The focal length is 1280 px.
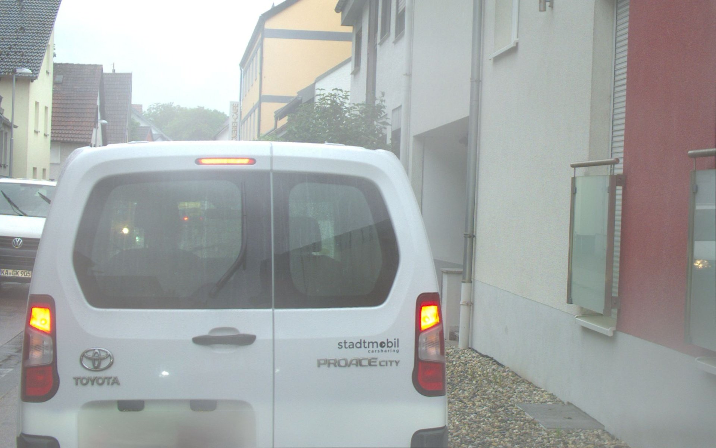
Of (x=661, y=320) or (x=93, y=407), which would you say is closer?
(x=93, y=407)

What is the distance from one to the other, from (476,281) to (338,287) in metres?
8.93

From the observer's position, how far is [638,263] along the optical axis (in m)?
8.36

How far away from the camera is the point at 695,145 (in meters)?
7.35

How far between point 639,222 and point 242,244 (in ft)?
13.4

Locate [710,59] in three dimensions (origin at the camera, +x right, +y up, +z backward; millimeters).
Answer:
(1973, 884, -7105)

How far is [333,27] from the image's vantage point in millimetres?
54295

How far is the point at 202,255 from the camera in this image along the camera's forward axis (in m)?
4.99

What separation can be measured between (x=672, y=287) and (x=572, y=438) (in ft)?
4.73

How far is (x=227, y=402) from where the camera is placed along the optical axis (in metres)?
4.90

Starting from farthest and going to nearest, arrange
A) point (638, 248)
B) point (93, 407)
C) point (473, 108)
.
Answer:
point (473, 108)
point (638, 248)
point (93, 407)

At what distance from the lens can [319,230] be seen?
504 centimetres

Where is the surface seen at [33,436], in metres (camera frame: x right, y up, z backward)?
(-1.23, -0.82, -4.87)

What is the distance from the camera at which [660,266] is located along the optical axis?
26.0 feet

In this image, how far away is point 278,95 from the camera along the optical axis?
54162mm

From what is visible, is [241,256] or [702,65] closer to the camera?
[241,256]

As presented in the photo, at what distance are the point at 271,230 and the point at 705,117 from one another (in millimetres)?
3235

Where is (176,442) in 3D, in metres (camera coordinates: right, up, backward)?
(-0.68, -0.85, -4.88)

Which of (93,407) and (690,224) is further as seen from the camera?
(690,224)

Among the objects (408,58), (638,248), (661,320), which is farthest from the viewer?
(408,58)

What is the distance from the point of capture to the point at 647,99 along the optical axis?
8.26 metres

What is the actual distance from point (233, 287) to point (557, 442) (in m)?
4.07

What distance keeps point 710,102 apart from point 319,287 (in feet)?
10.2
